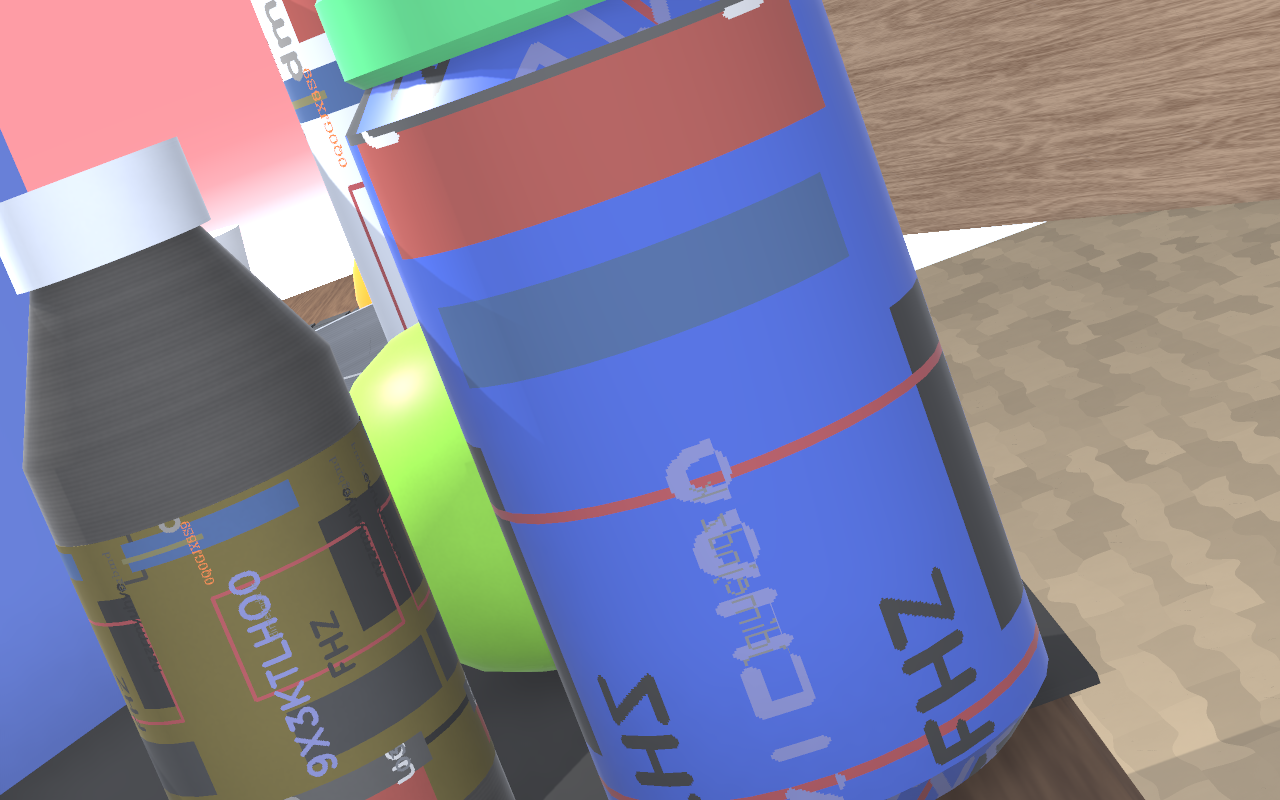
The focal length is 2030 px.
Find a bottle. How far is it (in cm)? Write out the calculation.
Position in the image: (226, 510)
Edge pixels: (70, 577), (374, 453)
Size in the image = √((374 - 70)² + (577 - 453)²) = 328 px
Actual size ≈ 4.7 cm
Distance from the camera = focal length × actual size / size in the image = 2030 × 4.7 / 328 = 29.1 cm
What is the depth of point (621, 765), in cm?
28.6
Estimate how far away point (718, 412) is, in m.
0.26
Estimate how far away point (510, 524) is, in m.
0.28
